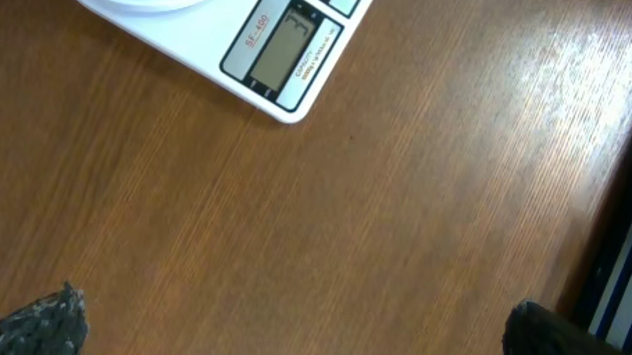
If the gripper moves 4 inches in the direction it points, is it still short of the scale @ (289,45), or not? yes
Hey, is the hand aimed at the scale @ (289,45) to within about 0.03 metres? yes
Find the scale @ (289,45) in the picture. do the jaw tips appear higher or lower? lower
